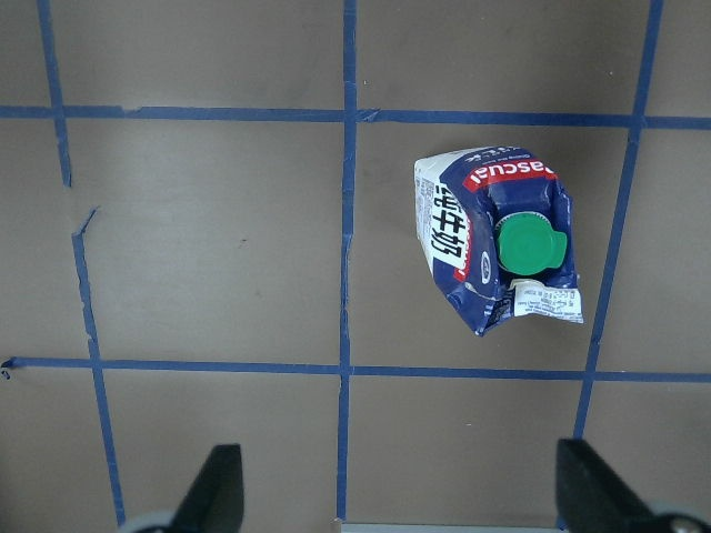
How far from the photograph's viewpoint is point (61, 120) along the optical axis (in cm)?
43.2

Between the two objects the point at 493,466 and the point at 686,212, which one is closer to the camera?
the point at 686,212

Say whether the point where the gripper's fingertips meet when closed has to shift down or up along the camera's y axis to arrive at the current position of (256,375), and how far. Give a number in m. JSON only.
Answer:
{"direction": "down", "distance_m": 0.050}

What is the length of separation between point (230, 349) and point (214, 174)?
0.550 feet

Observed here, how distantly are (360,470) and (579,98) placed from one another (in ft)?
1.35

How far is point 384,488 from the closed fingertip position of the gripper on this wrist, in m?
0.43

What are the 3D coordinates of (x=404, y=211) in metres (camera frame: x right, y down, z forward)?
(0.041, -0.048, 0.452)

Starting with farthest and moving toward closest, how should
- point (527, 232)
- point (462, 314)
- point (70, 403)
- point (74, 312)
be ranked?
point (70, 403)
point (74, 312)
point (462, 314)
point (527, 232)

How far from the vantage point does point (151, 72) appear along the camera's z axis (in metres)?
0.42

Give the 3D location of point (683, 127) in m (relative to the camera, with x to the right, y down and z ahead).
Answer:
(0.269, -0.115, 0.425)

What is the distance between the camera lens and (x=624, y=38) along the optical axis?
1.327ft

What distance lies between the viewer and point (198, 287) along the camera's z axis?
1.568 ft

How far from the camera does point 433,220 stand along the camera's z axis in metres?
0.35

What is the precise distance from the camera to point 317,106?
425 millimetres

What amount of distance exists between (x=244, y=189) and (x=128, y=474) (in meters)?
0.34

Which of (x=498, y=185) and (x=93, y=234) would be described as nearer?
(x=498, y=185)

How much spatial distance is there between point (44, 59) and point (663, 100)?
50.4cm

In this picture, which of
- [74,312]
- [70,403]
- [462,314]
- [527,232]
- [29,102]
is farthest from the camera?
[70,403]

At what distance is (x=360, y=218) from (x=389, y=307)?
0.09 m

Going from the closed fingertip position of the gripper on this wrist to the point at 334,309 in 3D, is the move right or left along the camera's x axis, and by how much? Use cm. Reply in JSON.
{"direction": "left", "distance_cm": 3.3}

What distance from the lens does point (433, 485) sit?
0.55m

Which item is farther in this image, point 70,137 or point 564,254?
point 70,137

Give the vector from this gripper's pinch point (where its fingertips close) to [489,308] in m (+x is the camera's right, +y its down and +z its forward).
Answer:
(0.056, -0.036, 0.108)

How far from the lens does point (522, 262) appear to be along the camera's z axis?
0.875 ft

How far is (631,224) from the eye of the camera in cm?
45.2

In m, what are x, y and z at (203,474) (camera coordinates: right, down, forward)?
(-0.038, 0.051, 0.127)

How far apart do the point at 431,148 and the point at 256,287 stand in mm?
200
